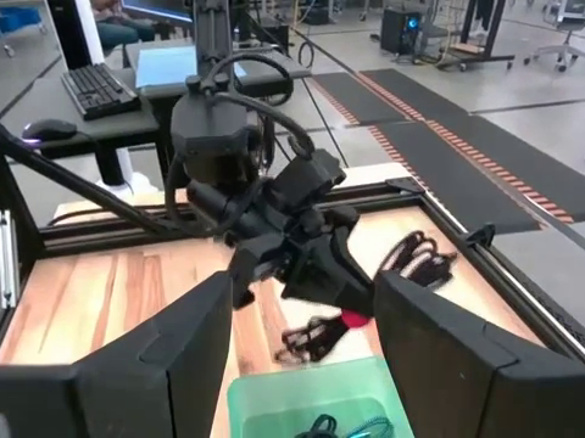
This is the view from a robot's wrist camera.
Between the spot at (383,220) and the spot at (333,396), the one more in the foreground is the spot at (333,396).
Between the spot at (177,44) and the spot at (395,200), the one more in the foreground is the spot at (395,200).
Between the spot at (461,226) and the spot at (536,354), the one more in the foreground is the spot at (536,354).
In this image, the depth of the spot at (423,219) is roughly 771 millimeters.
